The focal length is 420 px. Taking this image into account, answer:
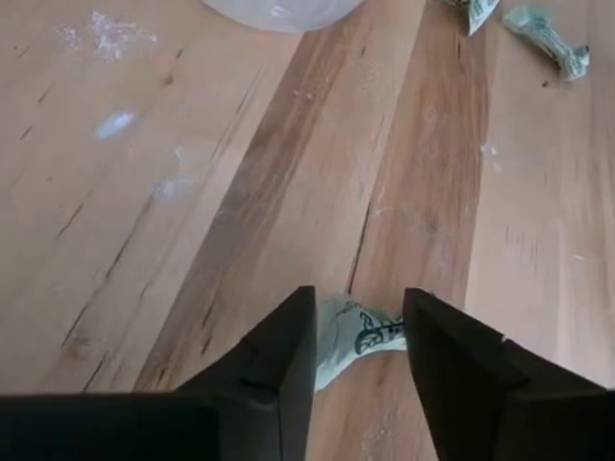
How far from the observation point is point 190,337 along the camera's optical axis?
106 millimetres

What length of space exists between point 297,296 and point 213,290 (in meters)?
0.027

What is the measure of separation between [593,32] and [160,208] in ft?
0.929

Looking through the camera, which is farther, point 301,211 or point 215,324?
point 301,211

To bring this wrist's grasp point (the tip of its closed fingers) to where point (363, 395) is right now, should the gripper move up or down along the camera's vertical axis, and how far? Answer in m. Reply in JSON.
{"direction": "down", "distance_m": 0.028}

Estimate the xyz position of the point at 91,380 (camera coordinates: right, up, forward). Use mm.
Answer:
(-49, -34, 96)

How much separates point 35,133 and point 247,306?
7.1cm

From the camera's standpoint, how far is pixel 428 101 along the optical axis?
171 mm

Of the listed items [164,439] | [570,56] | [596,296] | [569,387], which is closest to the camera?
[164,439]

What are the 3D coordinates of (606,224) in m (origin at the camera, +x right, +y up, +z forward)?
(0.140, 0.003, 0.188)

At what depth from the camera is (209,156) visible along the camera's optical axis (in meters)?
0.126

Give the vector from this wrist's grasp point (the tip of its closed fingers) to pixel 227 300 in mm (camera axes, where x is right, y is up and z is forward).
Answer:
(-36, 0, 4)

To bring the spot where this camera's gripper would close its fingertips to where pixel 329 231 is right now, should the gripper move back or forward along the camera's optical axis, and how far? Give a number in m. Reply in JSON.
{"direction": "forward", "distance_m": 0.023}

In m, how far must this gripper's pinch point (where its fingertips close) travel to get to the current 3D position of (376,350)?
0.021

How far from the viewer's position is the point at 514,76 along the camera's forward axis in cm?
20.2

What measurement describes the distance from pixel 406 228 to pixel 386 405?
58 millimetres

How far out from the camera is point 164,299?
10.7cm

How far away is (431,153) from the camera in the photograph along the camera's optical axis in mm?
161

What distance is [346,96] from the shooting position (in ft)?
0.507

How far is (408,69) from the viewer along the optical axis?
17.3 cm

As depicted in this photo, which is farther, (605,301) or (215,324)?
(605,301)

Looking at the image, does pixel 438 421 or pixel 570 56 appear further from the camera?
pixel 570 56

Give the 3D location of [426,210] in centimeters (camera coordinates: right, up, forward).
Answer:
(4.3, 0.7, 15.0)

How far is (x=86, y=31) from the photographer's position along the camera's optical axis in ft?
0.411

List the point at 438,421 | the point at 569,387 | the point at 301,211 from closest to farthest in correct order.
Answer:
1. the point at 569,387
2. the point at 438,421
3. the point at 301,211

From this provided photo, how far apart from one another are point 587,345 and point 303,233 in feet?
0.400
